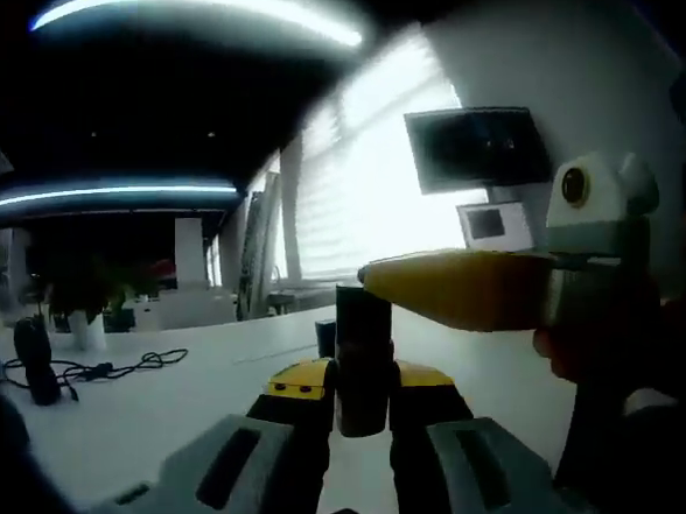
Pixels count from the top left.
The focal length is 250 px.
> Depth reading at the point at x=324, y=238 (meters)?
2.10 m.
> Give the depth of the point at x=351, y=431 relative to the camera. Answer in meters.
0.10 m.
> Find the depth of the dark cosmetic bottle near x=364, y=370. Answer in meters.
0.10 m.
